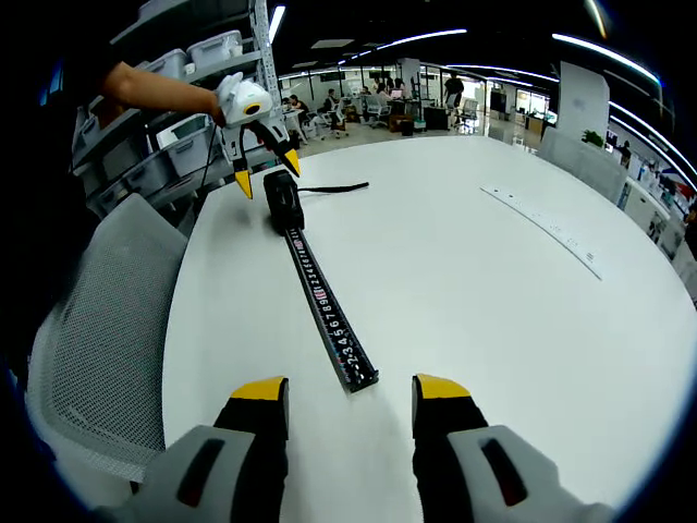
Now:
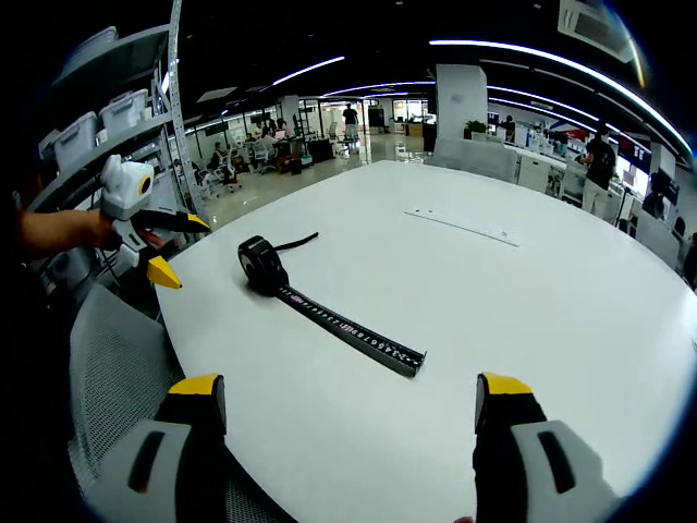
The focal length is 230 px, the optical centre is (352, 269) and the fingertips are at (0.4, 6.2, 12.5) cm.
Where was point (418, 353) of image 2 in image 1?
[371, 366]
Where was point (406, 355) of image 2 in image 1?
[357, 360]
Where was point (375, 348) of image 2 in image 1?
[329, 332]
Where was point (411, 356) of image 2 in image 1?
[361, 365]
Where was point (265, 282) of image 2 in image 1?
[278, 219]
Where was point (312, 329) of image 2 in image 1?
[291, 281]
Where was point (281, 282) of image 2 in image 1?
[294, 224]
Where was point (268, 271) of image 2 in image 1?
[282, 209]
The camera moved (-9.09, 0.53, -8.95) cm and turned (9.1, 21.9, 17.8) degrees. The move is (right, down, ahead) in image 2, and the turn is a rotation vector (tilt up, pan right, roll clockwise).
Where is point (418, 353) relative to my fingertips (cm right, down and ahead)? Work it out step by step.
In image 1: (371, 366)
Lens distortion: small
With the camera's turn undone = (371, 366) rotated by (-9.1, -21.9, -17.8) degrees = (319, 417)
Parallax in x = 319 - 418 = -99 px
Pixels from centre = 319 - 352 = -33 px
Depth = (focal length × move right - pixels from centre × move ahead) / parallax = (230 × (-9.09) - (-33) × (-8.95)) / (-99) = (-2090.7 - 295.35) / (-99) = -2386.05 / (-99) = 24.1 cm
Right of the camera ≈ 7.4 cm
Down from the camera ≈ 9.4 cm
Offset = (right, down, depth) - fingertips = (7.4, 9.4, 24.1) - (0.4, 6.2, 12.5) = (7.0, 3.2, 11.6) cm
Is that point where the fingertips would close? no
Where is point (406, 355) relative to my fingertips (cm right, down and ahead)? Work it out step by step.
In image 1: (357, 360)
Lens distortion: small
With the camera's turn undone = (357, 360) rotated by (-9.1, -21.9, -17.8) degrees = (302, 418)
Parallax in x = 302 - 406 = -104 px
Pixels from centre = 302 - 352 = -50 px
Depth = (focal length × move right - pixels from centre × move ahead) / parallax = (230 × (-9.09) - (-50) × (-8.95)) / (-104) = (-2090.7 - 447.5) / (-104) = -2538.2 / (-104) = 24.4 cm
Right of the camera ≈ 6.2 cm
Down from the camera ≈ 9.8 cm
Offset = (right, down, depth) - fingertips = (6.2, 9.8, 24.4) - (0.4, 6.2, 12.5) = (5.8, 3.6, 11.9) cm
Is that point where the fingertips would close? no
